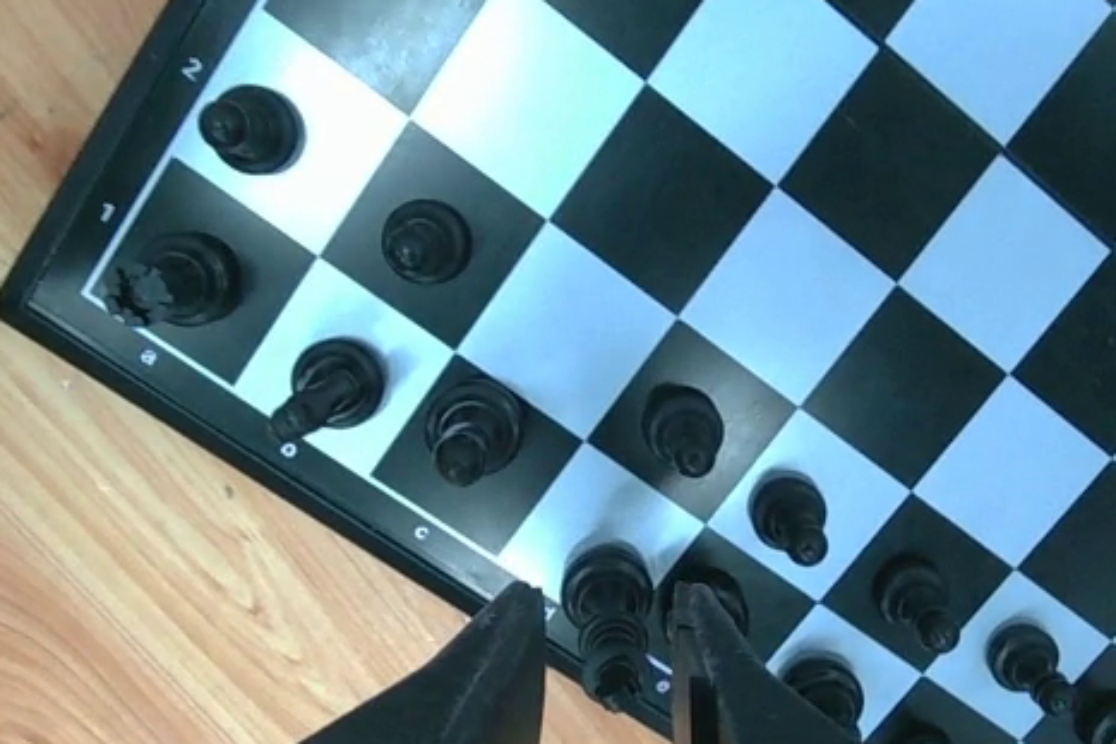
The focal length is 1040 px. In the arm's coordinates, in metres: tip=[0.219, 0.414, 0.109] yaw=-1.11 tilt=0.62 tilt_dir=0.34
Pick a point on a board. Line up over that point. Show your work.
Board: at (889, 214)
Going straight down, the gripper lands at: (592, 483)
Offset right in the image: about 0.059 m
Offset up in the image: about 0.054 m
Image right, in the arm's axes = (cos(yaw), sin(yaw)) = (cos(-1.11), sin(-1.11)) = (0.445, -0.896)
Image up, in the arm's axes = (-sin(yaw), cos(yaw)) = (0.896, 0.445)
Move = offset right * image right + offset up * image up = 0.059 * (0.445, -0.896) + 0.054 * (0.896, 0.445) = (0.075, -0.029) m
Target = tip + move = (0.219, 0.414) + (0.075, -0.029) = (0.294, 0.385) m
Length of the move = sqrt(0.075^2 + (-0.029)^2) = 0.080 m
Lined up before the move (within 0.02 m)? 0.080 >= 0.02, so no
